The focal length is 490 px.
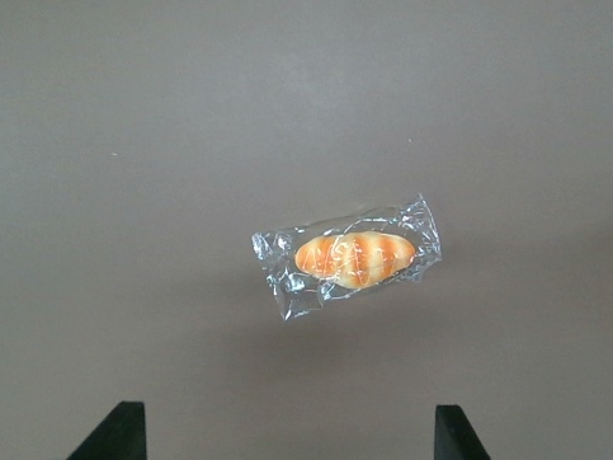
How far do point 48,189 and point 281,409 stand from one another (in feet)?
1.208

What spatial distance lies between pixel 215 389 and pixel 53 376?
0.193 meters

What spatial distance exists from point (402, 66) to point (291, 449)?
464mm

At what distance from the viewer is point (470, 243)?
0.555 meters

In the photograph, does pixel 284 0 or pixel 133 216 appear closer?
pixel 284 0

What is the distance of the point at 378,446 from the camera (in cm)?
59.1

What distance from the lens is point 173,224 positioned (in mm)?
563

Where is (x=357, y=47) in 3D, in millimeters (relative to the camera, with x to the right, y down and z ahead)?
(55, -197, 530)

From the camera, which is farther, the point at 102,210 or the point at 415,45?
the point at 102,210

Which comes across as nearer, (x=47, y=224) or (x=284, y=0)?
(x=284, y=0)

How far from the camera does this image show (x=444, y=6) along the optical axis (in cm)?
52.1

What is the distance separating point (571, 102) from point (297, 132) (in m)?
0.305

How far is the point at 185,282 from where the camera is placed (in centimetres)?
57.2

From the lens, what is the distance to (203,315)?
57.6 cm

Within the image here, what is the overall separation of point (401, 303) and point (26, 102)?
0.475 m

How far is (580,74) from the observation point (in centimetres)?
52.7

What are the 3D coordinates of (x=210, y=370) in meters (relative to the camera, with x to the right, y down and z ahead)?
(-0.113, 0.166, 0.585)

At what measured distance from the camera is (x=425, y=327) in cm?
57.0

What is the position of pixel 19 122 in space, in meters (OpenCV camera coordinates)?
(-0.317, -0.119, 0.552)

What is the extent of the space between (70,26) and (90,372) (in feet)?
1.289

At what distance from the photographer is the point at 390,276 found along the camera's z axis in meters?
0.550
